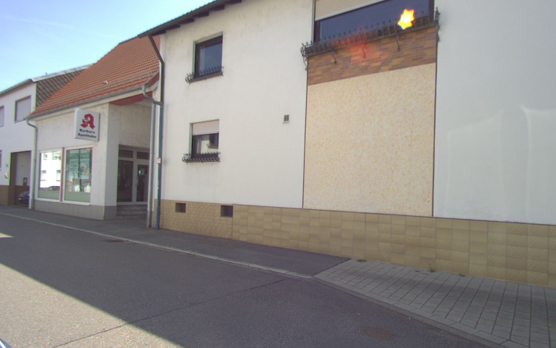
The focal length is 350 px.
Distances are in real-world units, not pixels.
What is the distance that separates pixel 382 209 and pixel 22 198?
22.8 metres

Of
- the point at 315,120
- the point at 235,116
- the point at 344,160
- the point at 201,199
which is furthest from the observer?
the point at 201,199

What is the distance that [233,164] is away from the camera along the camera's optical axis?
10437 millimetres

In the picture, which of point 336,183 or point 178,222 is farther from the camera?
point 178,222

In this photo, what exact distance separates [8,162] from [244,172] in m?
21.2

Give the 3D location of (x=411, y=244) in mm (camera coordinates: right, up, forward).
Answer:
(2769, -1421, 7062)

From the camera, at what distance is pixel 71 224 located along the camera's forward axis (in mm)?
14183

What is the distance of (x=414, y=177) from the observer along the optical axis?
7.20 meters

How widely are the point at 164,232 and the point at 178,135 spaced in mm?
3263

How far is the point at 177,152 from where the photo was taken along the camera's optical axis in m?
12.1

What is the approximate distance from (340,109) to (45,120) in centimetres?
1840

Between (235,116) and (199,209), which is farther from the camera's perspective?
(199,209)

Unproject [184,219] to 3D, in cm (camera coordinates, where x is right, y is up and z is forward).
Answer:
(-313, -150, 1168)

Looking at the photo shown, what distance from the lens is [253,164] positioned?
32.6 ft

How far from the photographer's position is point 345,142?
8209 millimetres

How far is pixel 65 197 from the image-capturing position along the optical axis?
17.7 metres

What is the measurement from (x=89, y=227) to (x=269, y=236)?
792 centimetres

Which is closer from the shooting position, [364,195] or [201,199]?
[364,195]

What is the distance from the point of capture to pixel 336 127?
8384mm

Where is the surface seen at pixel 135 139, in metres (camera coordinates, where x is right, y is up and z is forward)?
(-6.62, 1.54, 16.32)

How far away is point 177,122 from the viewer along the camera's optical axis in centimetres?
1223

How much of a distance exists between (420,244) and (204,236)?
655cm

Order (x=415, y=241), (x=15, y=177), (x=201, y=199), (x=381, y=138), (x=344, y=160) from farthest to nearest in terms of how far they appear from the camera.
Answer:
1. (x=15, y=177)
2. (x=201, y=199)
3. (x=344, y=160)
4. (x=381, y=138)
5. (x=415, y=241)
